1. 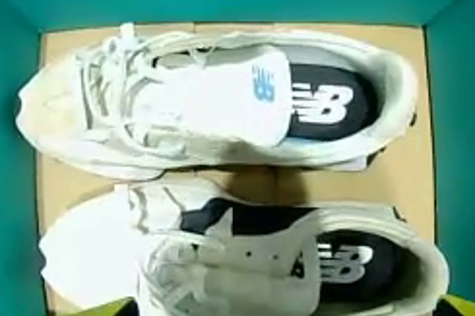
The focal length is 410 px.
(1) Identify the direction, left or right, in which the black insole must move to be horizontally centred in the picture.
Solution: left
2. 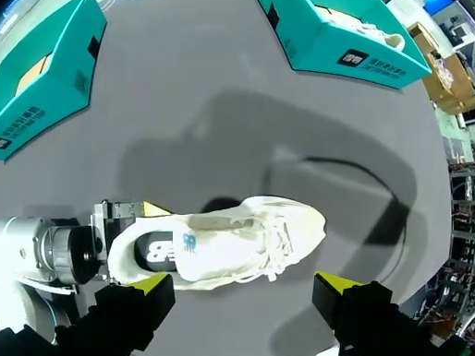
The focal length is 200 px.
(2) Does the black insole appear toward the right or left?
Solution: left
